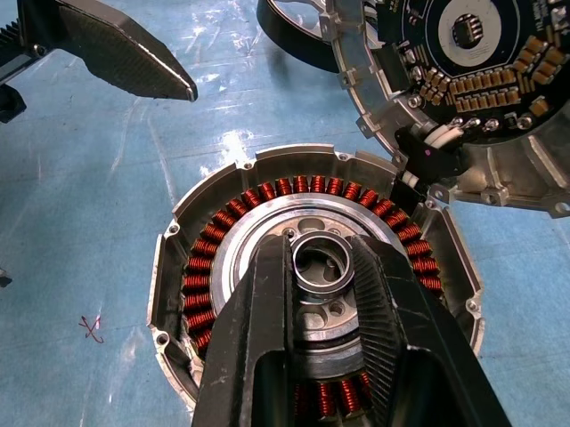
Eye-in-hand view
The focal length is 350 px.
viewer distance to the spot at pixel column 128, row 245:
146 mm.
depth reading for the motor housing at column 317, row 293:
93 mm.
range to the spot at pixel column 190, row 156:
173 mm.
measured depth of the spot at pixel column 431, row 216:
115 mm.
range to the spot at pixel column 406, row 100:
105 mm.
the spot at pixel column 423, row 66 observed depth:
96 mm.
